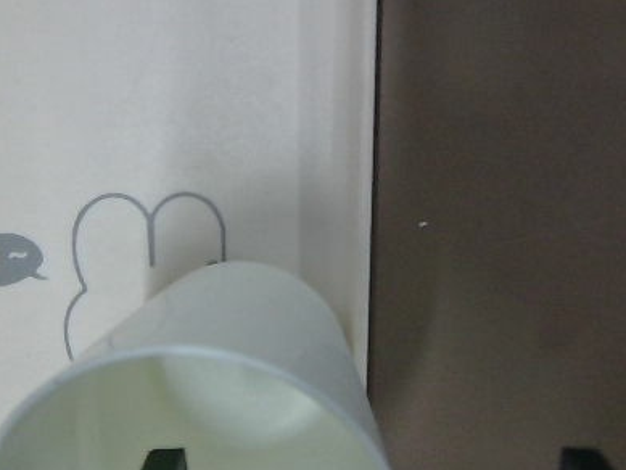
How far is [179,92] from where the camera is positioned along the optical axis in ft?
0.635

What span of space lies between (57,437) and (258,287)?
5.5 centimetres

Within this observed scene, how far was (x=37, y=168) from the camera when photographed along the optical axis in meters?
0.200

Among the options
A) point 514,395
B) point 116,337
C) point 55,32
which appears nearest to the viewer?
point 116,337

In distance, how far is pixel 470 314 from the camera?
0.210 m

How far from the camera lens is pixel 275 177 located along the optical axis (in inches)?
7.83

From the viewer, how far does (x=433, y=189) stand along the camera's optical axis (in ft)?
0.658

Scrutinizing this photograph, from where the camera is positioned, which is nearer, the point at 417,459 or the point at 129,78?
the point at 129,78

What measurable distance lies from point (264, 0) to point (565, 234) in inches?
4.00

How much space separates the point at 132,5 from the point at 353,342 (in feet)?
0.346

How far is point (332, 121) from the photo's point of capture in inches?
7.63

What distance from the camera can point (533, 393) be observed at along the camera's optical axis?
21.6cm

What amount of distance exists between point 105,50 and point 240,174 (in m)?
0.047

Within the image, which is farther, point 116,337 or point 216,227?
point 216,227

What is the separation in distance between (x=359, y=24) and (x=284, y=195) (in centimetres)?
4.9

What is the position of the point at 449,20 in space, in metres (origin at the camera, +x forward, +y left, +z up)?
(0.189, -0.035, 0.055)

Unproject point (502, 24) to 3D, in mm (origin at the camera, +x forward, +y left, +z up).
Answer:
(188, -49, 54)

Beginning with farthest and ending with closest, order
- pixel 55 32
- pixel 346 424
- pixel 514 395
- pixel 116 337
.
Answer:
pixel 514 395
pixel 55 32
pixel 116 337
pixel 346 424

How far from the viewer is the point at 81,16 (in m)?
0.189

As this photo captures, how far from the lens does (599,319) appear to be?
0.209 meters

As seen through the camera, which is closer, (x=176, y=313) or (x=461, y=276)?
(x=176, y=313)

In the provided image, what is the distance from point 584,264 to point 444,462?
0.071 m

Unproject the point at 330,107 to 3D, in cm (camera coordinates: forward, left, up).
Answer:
(19.3, -0.5, 3.3)
